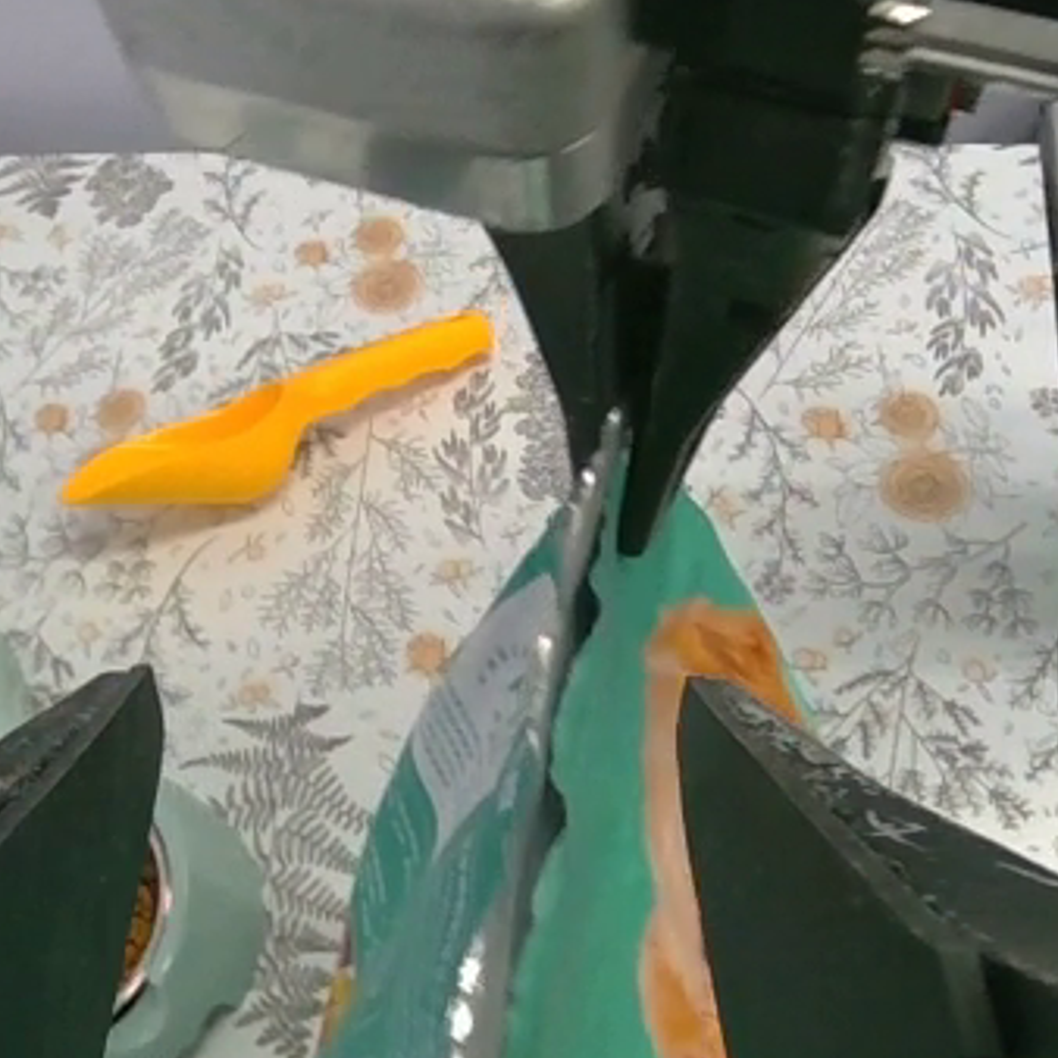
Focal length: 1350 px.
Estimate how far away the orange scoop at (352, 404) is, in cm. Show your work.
Real size ≈ 20.7 cm
Edge pixels: (113, 503), (489, 349)
Apparent size = √((489 - 113)² + (503 - 349)²) = 406 px
Depth = focal length · real size / apparent size = 1350 · 20.7 / 406 = 68.8 cm
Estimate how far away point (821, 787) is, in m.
0.109
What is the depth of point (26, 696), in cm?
62.4
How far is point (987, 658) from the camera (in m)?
0.567
